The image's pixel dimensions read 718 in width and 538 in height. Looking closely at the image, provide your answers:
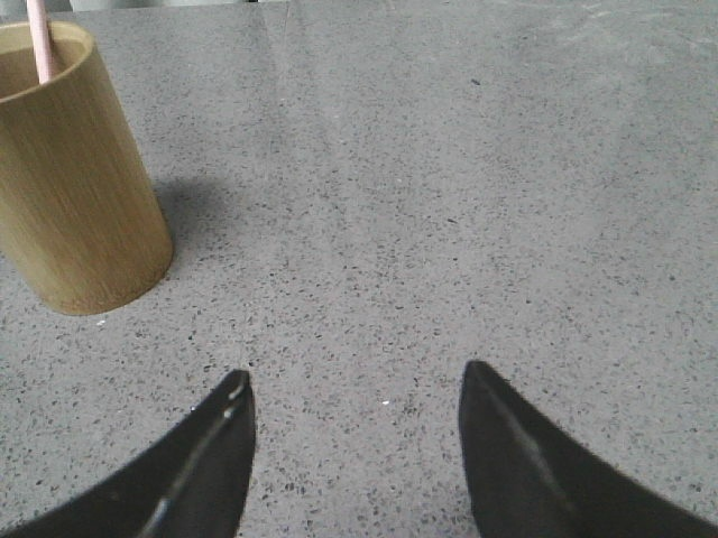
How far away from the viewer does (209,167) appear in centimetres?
39.4

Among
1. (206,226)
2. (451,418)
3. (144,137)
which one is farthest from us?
(144,137)

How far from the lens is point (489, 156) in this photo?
15.39 inches

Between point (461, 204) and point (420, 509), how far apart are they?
193 mm

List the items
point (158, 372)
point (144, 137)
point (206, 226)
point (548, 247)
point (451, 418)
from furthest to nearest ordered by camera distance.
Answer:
point (144, 137), point (206, 226), point (548, 247), point (158, 372), point (451, 418)

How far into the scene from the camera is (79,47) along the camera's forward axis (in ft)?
0.851

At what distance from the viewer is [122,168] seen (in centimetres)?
26.6

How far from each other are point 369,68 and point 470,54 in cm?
9.3

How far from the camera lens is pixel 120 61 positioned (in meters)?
0.511

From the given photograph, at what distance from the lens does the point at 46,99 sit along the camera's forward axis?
22.2cm

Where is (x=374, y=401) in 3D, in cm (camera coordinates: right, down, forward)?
(0.9, 6.9, 26.1)

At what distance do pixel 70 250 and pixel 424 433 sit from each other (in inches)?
7.39

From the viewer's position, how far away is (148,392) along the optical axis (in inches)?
10.57

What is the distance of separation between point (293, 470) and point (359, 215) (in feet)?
0.545

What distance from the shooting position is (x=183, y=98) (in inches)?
18.22

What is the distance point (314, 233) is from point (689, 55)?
0.377 m

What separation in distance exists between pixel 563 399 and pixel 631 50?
36.7 centimetres

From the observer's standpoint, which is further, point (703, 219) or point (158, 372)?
point (703, 219)

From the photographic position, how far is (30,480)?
24.2 cm

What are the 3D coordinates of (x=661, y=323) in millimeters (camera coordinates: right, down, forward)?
(157, 35, 286)

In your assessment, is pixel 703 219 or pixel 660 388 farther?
pixel 703 219

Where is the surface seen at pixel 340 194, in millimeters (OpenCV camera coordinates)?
(-10, -41, 369)

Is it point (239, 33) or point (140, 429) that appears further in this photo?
point (239, 33)
